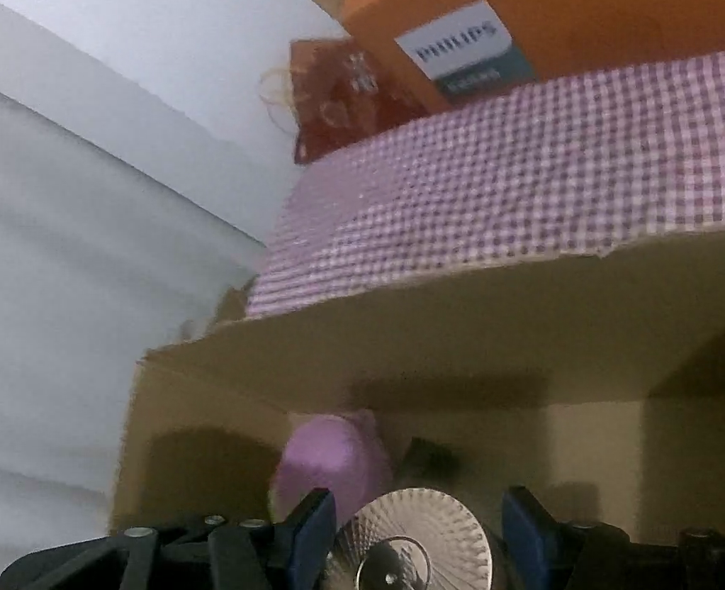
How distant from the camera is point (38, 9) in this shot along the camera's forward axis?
2.220 ft

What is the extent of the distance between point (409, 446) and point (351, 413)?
5.5cm

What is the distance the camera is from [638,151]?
237mm

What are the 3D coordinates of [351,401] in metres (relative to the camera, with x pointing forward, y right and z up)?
(0.271, -0.006, -0.055)

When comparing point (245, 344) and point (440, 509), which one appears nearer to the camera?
point (440, 509)

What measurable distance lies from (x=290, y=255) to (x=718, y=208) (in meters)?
0.31

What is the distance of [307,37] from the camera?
1.11 metres

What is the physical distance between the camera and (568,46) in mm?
408

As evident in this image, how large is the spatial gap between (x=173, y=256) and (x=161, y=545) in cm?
120.2

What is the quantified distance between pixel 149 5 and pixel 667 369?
1.03 m

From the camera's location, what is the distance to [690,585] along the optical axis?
0.06 metres

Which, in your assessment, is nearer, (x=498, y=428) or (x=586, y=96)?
(x=498, y=428)

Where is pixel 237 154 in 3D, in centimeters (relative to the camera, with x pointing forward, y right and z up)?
(98.9, -24.5, 27.5)

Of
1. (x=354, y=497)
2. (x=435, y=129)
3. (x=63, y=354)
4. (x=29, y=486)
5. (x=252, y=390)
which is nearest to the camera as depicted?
(x=354, y=497)

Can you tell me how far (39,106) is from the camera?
35.24 inches

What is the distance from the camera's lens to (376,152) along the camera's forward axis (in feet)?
1.30

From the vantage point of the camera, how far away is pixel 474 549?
0.11 metres

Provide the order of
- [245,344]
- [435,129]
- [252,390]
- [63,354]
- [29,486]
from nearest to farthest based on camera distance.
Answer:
1. [245,344]
2. [252,390]
3. [435,129]
4. [29,486]
5. [63,354]

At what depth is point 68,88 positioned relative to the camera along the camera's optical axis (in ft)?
2.75

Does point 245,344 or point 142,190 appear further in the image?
point 142,190

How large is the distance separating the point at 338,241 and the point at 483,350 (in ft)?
0.73

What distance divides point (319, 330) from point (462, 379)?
0.06 m

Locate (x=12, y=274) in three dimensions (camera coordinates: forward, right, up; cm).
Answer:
(93.7, -73.5, 7.1)
